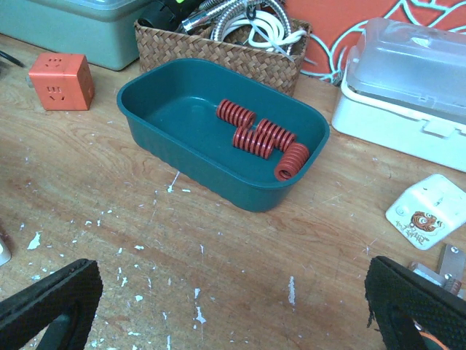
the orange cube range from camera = 14 inches.
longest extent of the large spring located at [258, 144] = 2 inches.
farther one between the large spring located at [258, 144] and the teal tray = The teal tray.
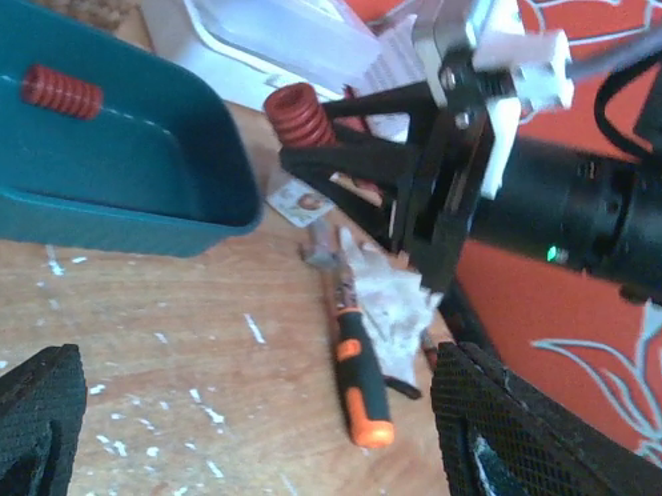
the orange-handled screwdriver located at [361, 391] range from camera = 17 inches.
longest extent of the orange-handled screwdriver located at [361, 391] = 6 inches.
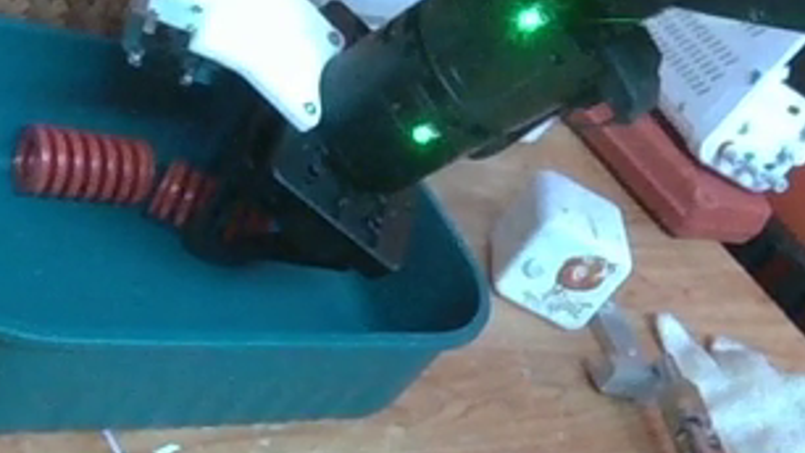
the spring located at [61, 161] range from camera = 16 inches.
